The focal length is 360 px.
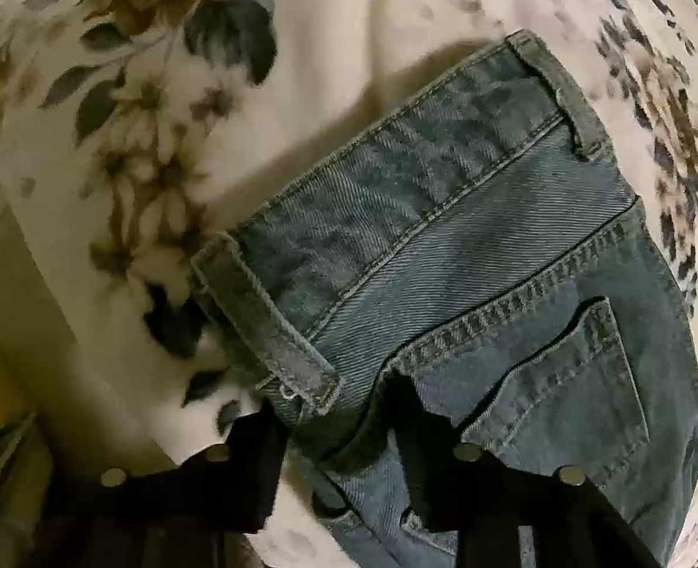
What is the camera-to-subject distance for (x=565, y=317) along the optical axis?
140 mm

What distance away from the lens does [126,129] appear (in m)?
0.151

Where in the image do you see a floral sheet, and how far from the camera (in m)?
(174, 70), 0.151 m

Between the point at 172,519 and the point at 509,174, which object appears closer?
the point at 172,519

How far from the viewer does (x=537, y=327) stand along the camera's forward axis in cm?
13.9

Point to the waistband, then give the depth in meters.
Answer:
(267, 327), 0.117 meters

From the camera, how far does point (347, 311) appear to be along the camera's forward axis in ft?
0.402

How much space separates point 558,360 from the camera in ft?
0.473

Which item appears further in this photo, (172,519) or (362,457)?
(362,457)

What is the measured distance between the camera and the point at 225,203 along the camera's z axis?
159 mm

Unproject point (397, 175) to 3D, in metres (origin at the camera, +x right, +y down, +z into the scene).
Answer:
(0.017, -0.039, 0.123)

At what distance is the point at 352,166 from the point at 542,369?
4.79 inches

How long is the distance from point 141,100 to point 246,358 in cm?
15.1

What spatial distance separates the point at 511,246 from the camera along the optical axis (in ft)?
0.425

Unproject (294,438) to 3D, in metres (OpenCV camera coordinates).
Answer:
(-0.020, 0.058, 0.123)

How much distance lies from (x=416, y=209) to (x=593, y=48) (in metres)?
0.166

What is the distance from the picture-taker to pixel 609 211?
0.129 meters

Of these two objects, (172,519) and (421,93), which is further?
(421,93)

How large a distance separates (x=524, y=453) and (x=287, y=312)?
0.136 metres
